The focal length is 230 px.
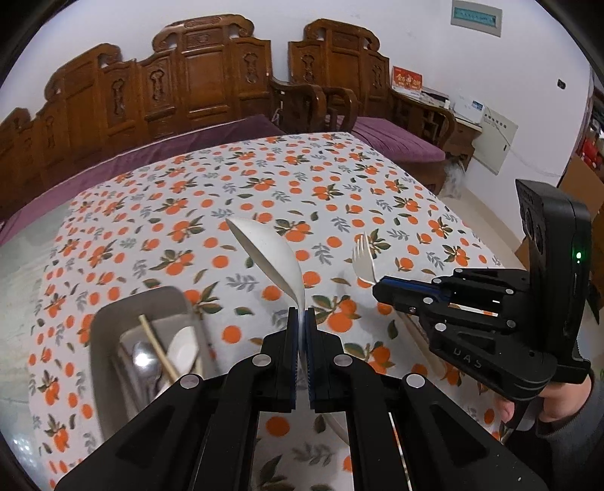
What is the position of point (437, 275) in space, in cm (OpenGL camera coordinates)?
(19.9, -2.7, -29.7)

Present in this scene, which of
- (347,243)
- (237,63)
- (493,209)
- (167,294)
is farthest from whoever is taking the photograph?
(493,209)

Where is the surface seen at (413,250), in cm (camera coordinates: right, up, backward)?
(17.1, 1.0, -32.7)

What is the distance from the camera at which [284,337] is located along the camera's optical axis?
98 millimetres

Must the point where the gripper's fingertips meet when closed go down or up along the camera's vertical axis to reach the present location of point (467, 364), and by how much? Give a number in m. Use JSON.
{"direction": "down", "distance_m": 0.020}

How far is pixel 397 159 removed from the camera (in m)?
0.847

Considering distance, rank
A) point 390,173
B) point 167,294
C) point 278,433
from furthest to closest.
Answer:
point 390,173
point 167,294
point 278,433

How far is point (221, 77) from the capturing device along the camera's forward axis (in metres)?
0.846

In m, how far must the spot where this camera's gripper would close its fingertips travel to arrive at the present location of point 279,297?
0.133

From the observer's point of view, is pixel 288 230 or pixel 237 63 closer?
pixel 288 230

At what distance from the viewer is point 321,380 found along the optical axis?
7.3cm

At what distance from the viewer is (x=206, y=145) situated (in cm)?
79.3

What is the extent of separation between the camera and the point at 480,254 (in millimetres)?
337

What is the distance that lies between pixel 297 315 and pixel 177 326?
0.584 ft

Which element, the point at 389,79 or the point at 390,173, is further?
the point at 389,79

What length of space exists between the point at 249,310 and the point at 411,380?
205 mm

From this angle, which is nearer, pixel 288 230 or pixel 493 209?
pixel 288 230

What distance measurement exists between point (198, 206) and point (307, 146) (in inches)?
12.97

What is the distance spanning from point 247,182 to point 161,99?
930mm

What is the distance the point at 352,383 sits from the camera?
0.067 meters

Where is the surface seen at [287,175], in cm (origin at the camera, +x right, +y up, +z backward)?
(-2.9, 16.1, -43.8)

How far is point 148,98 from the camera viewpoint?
2.434 ft

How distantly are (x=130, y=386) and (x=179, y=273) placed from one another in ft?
0.513

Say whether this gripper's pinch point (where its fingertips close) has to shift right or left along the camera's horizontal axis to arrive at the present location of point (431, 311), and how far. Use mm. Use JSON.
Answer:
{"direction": "right", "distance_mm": 82}

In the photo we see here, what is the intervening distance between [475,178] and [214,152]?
1751 millimetres

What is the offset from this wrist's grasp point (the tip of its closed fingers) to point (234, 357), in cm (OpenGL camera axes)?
(-6.6, -6.6, -7.9)

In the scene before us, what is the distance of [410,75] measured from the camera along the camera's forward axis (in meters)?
1.126
